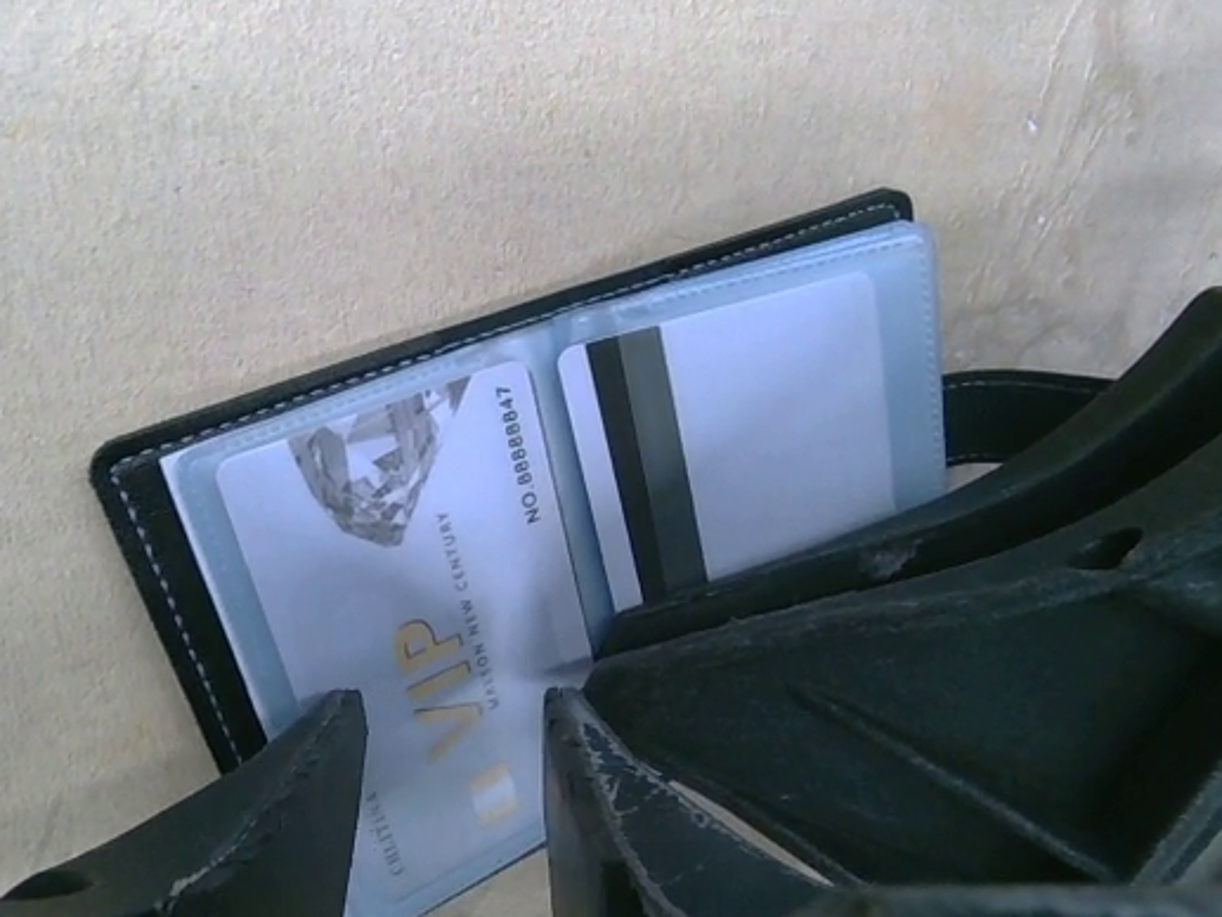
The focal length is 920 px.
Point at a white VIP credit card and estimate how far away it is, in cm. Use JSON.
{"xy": [403, 544], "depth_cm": 14.9}
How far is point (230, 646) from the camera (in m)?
0.143
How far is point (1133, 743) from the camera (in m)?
0.125
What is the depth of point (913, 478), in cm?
17.9
